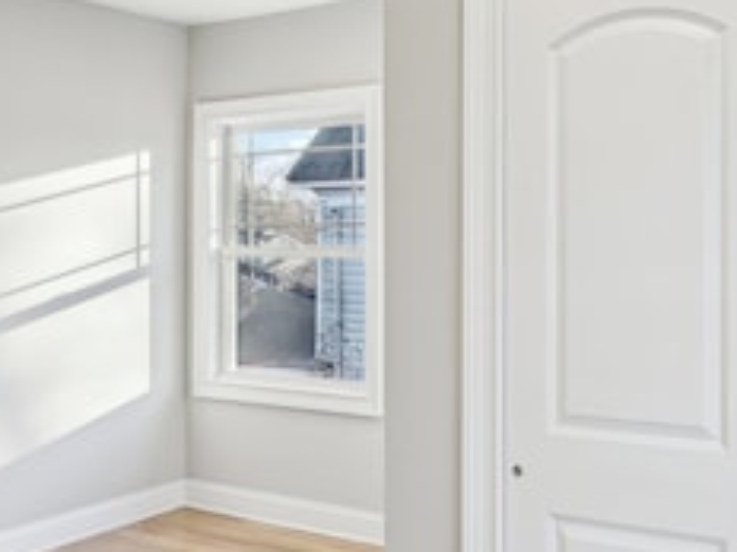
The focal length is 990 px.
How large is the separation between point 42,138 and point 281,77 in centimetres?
115

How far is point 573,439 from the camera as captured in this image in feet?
7.03

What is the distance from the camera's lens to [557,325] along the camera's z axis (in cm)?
215

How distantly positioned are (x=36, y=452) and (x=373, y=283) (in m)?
1.72

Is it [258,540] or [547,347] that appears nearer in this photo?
[547,347]

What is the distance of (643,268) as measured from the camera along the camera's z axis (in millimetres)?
2028

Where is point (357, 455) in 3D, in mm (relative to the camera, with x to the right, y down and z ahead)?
(-32, 858, 4830)

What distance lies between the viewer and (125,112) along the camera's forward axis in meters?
5.08

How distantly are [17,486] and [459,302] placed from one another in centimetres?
311

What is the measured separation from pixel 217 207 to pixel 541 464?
11.6ft

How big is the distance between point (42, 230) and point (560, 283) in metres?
3.22

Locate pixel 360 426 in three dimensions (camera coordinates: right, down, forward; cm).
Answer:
(-2, 72, 481)

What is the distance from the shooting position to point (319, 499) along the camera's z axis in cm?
497

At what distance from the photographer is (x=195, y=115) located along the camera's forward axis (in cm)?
536

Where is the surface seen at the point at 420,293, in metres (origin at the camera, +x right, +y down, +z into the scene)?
(0.13, 0.04, 2.35)

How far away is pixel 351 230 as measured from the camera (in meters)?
5.02

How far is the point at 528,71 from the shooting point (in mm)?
2167

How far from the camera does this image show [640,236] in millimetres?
2030

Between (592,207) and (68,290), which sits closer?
(592,207)

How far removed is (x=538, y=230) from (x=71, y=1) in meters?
3.42
